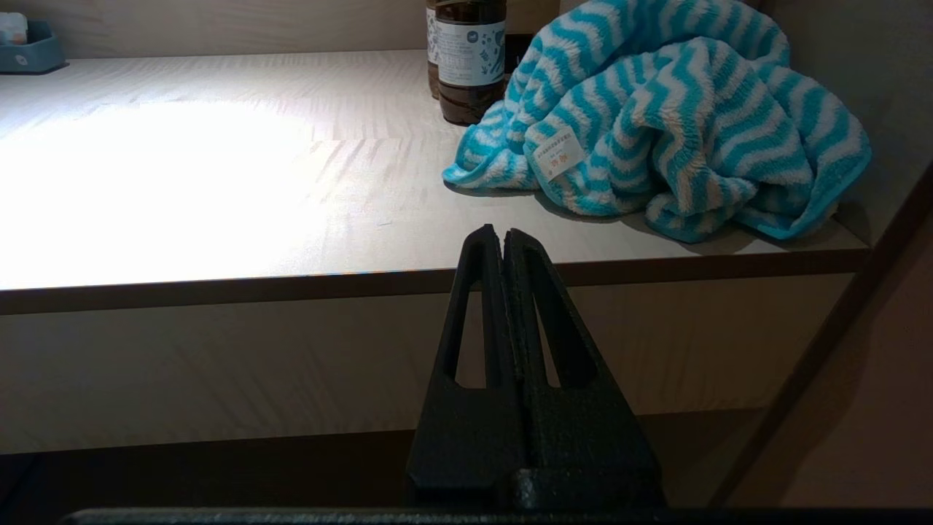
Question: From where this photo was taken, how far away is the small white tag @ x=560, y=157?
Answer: About 31.0 centimetres

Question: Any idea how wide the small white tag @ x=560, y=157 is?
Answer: About 3.0 centimetres

